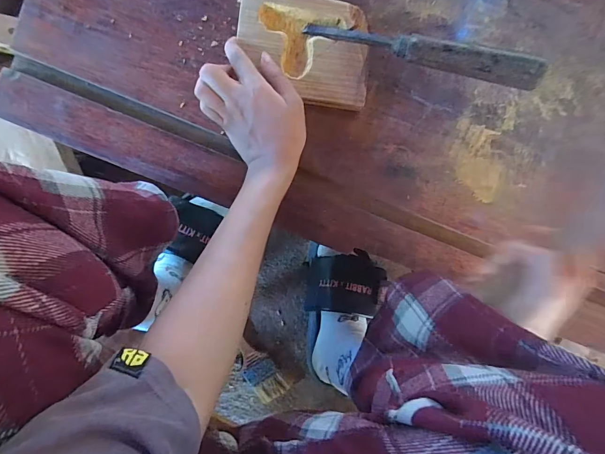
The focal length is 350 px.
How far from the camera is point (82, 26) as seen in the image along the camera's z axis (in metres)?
0.363

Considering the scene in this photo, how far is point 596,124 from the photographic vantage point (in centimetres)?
42.8

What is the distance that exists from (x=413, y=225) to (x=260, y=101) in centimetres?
22.5

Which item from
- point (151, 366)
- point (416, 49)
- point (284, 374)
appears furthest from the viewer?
point (284, 374)

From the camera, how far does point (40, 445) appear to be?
16.1 cm

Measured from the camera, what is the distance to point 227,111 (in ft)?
1.132

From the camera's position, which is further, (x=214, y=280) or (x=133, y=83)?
(x=133, y=83)

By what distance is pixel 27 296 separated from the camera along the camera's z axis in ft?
0.533

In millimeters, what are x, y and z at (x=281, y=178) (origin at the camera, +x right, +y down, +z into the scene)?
(-21, -49, 346)

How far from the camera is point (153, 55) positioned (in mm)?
371

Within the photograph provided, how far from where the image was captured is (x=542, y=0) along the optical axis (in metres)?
0.413

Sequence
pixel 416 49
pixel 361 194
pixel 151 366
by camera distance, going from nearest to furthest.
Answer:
pixel 151 366, pixel 416 49, pixel 361 194

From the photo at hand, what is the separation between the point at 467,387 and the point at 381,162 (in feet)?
0.847

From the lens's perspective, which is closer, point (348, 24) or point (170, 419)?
point (170, 419)

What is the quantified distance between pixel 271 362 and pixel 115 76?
0.472 metres

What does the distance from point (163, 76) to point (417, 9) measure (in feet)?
0.974

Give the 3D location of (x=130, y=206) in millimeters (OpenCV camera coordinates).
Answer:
(-150, -18, 299)

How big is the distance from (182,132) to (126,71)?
8.7 cm

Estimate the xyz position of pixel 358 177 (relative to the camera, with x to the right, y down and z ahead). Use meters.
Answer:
(0.066, -0.058, 0.407)

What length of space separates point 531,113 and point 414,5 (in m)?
0.187

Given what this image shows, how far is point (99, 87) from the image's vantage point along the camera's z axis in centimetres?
37.1

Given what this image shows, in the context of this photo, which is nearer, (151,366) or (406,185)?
(151,366)

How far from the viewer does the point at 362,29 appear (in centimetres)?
37.6
